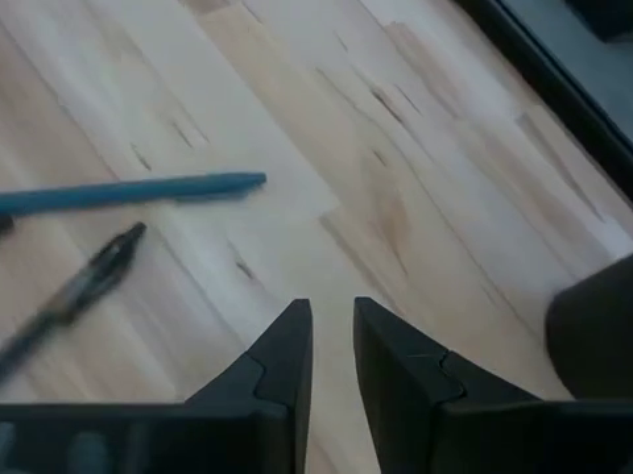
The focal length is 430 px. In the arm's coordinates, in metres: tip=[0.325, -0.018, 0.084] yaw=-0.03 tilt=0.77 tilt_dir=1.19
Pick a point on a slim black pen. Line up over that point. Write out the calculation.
Slim black pen: at (100, 275)
Going straight down, the gripper lands at: (244, 349)
Gap right in the image ≈ -0.068 m
Gap up in the image ≈ 0.030 m
Image right, in the arm's axes = (cos(yaw), sin(yaw)) = (cos(-0.03), sin(-0.03)) = (1.000, -0.030)
Image up, in the arm's axes = (-sin(yaw), cos(yaw)) = (0.030, 1.000)
Move = gap right × image right + gap up × image up = -0.068 × (1.000, -0.030) + 0.030 × (0.030, 1.000) = (-0.067, 0.032) m
Target = tip + move = (0.325, -0.018) + (-0.067, 0.032) = (0.258, 0.014) m
Length of the move = √((-0.067)² + 0.032²) = 0.074 m
Lined up before the move (within 0.02 m)? 0.074 ≥ 0.02, so no
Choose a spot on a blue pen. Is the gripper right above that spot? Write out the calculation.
Blue pen: at (212, 186)
Going straight down, the gripper lands at: (244, 349)
Gap right in the image ≈ -0.020 m
Gap up in the image ≈ 0.081 m
Image right, in the arm's axes = (cos(yaw), sin(yaw)) = (cos(-0.03), sin(-0.03)) = (1.000, -0.030)
Image up, in the arm's axes = (-sin(yaw), cos(yaw)) = (0.030, 1.000)
Move = gap right × image right + gap up × image up = -0.020 × (1.000, -0.030) + 0.081 × (0.030, 1.000) = (-0.018, 0.082) m
Target = tip + move = (0.325, -0.018) + (-0.018, 0.082) = (0.307, 0.064) m
Length of the move = √((-0.018)² + 0.082²) = 0.084 m
Lined up (within 0.02 m)? 0.084 ≥ 0.02, so no
